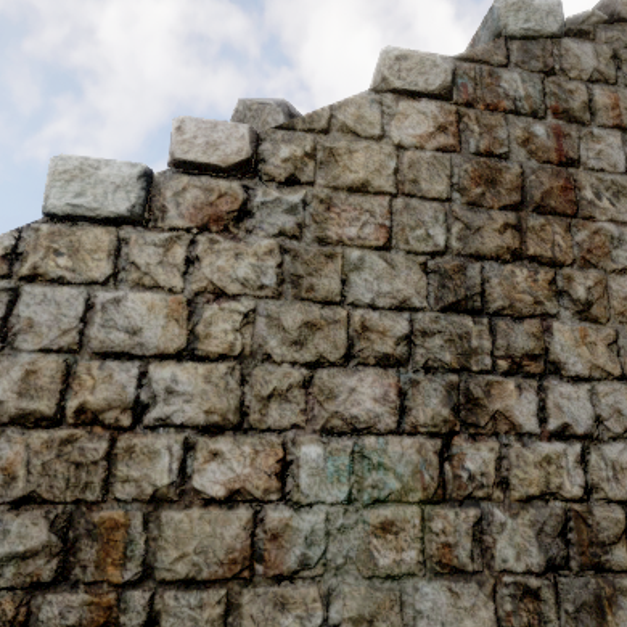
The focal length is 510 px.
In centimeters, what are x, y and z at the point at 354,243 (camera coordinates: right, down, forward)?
(34, -55, 402)

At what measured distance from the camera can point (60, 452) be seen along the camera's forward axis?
3.41 meters

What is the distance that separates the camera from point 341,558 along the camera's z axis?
343cm

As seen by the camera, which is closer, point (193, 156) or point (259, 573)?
point (259, 573)

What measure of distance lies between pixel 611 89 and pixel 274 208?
137 inches

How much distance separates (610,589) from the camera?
353 cm

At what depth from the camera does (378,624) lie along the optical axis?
3347 millimetres

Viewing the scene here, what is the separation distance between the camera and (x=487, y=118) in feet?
14.7

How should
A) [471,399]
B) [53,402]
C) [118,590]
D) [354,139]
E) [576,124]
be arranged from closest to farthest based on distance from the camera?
1. [118,590]
2. [53,402]
3. [471,399]
4. [354,139]
5. [576,124]

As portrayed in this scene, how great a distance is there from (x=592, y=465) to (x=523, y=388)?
0.79m

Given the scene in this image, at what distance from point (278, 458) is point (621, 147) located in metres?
4.12

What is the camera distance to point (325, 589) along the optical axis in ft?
11.1

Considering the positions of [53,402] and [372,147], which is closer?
[53,402]

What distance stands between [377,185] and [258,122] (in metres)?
1.09

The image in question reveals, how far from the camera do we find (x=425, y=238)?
4.10 meters

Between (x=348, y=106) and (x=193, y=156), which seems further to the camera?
(x=348, y=106)

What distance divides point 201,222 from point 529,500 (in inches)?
125

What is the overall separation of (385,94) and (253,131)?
1201mm

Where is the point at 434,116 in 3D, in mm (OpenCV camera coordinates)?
(1068, -1710, 4401)

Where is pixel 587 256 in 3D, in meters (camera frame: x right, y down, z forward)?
(2.37, -0.49, 4.23)

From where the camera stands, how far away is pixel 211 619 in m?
3.26

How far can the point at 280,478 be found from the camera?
3514 mm

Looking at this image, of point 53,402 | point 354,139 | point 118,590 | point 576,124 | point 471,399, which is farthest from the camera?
point 576,124
